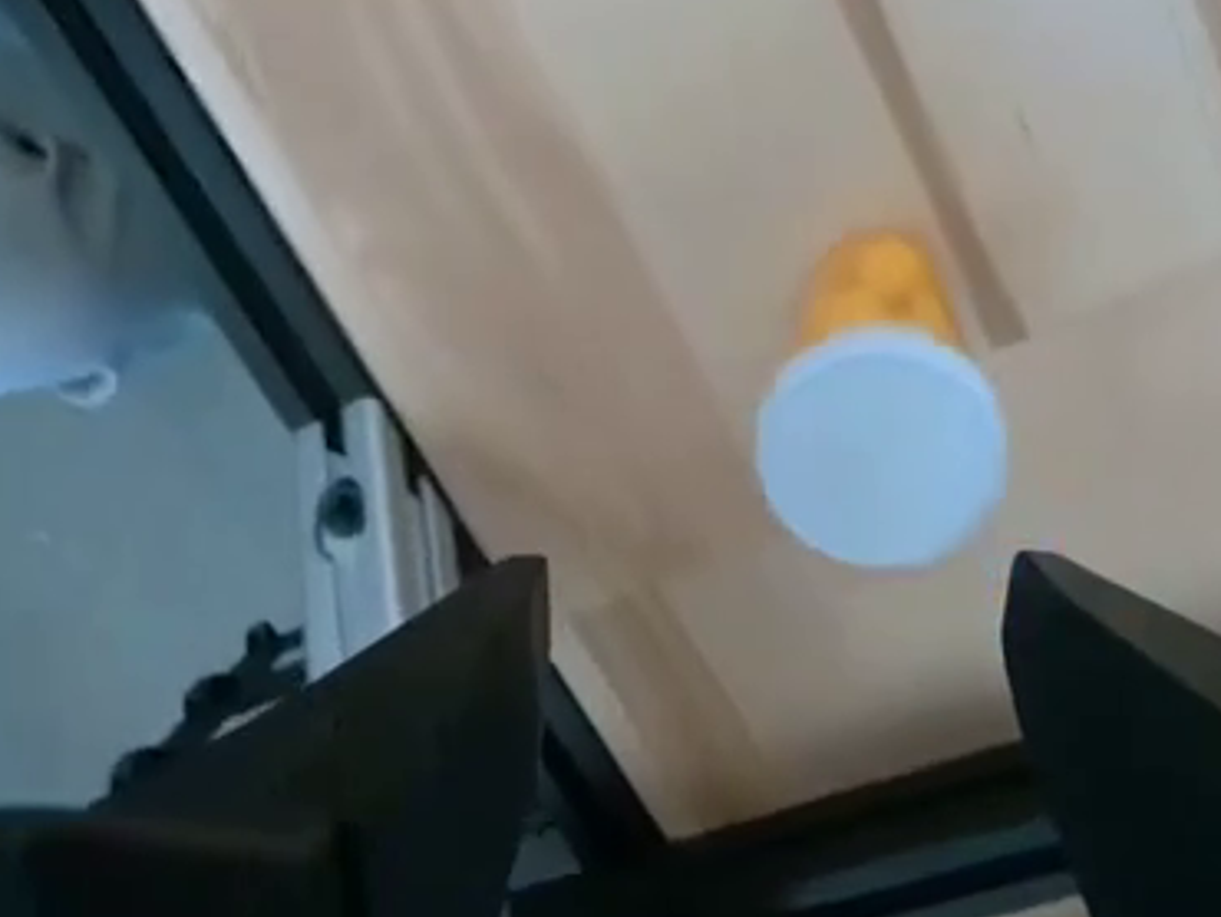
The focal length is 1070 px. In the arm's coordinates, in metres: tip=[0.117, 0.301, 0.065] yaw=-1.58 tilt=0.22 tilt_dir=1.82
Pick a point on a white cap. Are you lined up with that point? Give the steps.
White cap: at (879, 413)
Going straight down, the gripper lands at: (793, 567)
Gap right in the picture ≈ 0.008 m
Gap up in the picture ≈ 0.018 m
Picture right, in the arm's axes = (cos(yaw), sin(yaw)) = (cos(-1.58), sin(-1.58)) = (-0.009, -1.000)
Picture up, in the arm's axes = (-sin(yaw), cos(yaw)) = (1.000, -0.009)
Move = gap right * picture right + gap up * picture up = 0.008 * (-0.009, -1.000) + 0.018 * (1.000, -0.009) = (0.018, -0.008) m
Goal = tip + move = (0.117, 0.301) + (0.018, -0.008) = (0.135, 0.293) m
Distance to move = sqrt(0.018^2 + (-0.008)^2) = 0.01970 m
Lined up (within 0.02 m)? 0.01970 < 0.02, so yes
